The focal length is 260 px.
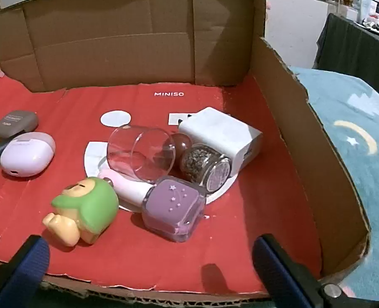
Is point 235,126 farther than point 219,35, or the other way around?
point 219,35

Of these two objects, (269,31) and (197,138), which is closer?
(197,138)

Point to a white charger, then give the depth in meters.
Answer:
(222,136), 0.199 meters

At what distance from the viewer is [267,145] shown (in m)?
0.210

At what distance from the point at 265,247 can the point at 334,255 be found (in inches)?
1.74

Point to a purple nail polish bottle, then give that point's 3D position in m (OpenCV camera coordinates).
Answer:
[174,209], at (-0.009, 0.034, 0.154)

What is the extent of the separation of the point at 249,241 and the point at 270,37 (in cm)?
130.6

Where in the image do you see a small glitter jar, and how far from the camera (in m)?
(205,163), 0.178 m

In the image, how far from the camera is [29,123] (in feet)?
0.770

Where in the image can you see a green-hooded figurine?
(82, 209)

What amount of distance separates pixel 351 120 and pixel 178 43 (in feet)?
0.799

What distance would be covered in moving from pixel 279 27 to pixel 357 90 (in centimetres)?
98.9

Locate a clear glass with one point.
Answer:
(141, 153)

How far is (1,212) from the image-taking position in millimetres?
160

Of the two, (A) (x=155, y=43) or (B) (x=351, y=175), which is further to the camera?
(A) (x=155, y=43)

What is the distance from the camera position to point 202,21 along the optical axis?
0.870 feet

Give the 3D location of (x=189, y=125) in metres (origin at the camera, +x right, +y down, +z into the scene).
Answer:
(0.000, -0.024, 0.212)

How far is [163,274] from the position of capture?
14.0cm

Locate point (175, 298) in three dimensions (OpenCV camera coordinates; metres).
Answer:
(-0.004, 0.059, 0.093)

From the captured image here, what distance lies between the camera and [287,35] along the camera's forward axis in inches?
46.92

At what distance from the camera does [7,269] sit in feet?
0.217

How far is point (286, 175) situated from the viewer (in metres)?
0.175
